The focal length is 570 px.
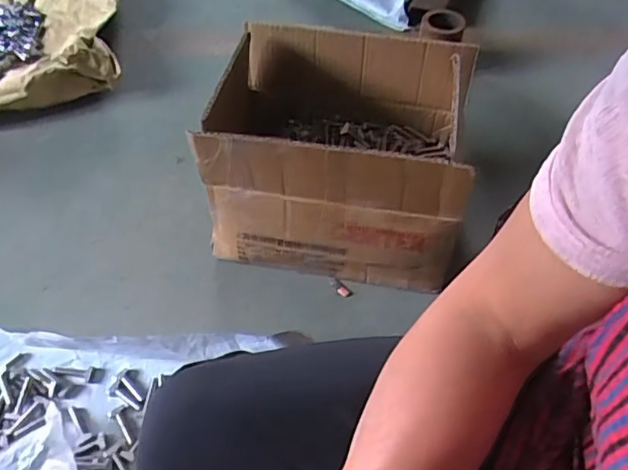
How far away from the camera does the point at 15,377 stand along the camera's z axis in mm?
754

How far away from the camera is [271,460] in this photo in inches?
15.26

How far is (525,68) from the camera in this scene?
1166 mm

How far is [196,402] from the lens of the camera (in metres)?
0.412

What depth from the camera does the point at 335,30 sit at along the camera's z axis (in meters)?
0.774

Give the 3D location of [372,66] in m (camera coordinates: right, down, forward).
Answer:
(0.082, -0.234, 0.787)

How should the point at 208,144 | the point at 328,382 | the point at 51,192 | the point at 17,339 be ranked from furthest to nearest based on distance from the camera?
the point at 51,192
the point at 17,339
the point at 208,144
the point at 328,382

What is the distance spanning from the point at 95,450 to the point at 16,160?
588mm

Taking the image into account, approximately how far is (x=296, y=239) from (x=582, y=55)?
85.3cm

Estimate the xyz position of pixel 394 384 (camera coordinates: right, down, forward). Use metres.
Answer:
(0.052, 0.096, 0.365)

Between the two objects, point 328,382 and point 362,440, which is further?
point 328,382

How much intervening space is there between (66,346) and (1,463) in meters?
0.183

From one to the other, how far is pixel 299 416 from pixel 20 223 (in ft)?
2.591

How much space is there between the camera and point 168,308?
0.839 meters

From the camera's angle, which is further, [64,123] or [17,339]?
[64,123]

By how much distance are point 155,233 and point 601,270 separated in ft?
2.556

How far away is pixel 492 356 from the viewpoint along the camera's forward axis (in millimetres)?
353

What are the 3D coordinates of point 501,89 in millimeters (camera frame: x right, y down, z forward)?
(374, -291, 1130)

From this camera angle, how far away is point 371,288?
33.37 inches

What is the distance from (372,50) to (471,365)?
1.734ft

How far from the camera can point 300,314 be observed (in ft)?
2.761

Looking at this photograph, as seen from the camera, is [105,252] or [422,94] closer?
[422,94]

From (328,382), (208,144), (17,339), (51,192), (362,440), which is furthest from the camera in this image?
(51,192)
